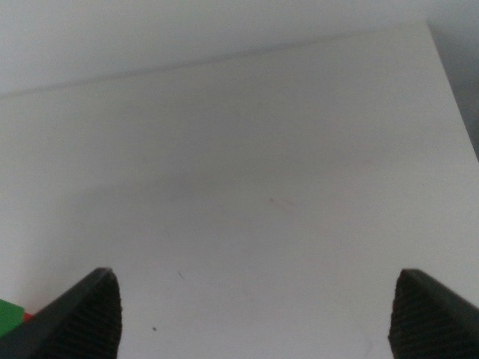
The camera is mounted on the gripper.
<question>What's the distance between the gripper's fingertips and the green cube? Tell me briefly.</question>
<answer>Approximately 38.0 cm.</answer>
